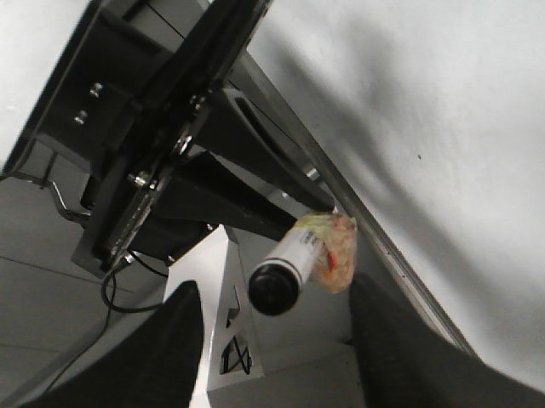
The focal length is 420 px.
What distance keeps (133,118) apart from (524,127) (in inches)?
6.33

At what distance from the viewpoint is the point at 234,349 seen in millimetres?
596

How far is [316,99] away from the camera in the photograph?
35.7 cm

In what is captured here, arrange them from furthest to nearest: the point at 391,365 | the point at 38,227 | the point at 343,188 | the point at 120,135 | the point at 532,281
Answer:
1. the point at 38,227
2. the point at 343,188
3. the point at 532,281
4. the point at 120,135
5. the point at 391,365

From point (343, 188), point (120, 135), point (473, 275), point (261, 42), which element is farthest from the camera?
point (261, 42)

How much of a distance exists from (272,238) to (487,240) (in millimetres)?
108

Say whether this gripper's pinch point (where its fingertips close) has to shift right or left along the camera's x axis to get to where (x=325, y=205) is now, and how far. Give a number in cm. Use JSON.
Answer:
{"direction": "right", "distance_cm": 2.2}

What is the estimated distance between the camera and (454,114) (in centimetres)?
21.3

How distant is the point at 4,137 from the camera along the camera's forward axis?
0.142m

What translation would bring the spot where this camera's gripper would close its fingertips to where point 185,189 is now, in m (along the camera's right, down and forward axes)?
(-0.041, -0.034, 0.068)

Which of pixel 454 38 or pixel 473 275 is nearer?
pixel 454 38

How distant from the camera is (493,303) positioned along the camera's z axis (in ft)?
0.711

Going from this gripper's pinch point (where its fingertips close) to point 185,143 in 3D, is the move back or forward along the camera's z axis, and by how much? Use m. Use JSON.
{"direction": "forward", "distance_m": 0.062}

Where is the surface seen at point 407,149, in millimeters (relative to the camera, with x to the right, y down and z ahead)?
(80, -28, 254)

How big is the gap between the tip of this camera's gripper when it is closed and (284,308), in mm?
7

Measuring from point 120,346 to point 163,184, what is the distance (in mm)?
109

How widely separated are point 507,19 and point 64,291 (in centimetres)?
162.3

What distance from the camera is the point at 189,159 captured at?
18.8 cm

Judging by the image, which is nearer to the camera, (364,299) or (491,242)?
(364,299)

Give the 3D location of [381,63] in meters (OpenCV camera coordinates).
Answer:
(0.066, -0.082, 0.259)

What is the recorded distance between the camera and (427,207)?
0.250 m

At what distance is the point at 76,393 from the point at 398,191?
0.238 meters

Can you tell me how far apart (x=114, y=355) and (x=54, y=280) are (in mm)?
1577

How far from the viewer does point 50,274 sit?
4.681 ft

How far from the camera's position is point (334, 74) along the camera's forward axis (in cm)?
31.8

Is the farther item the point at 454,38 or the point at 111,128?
the point at 454,38

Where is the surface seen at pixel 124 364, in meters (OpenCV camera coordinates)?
(-0.026, 0.029, 0.073)
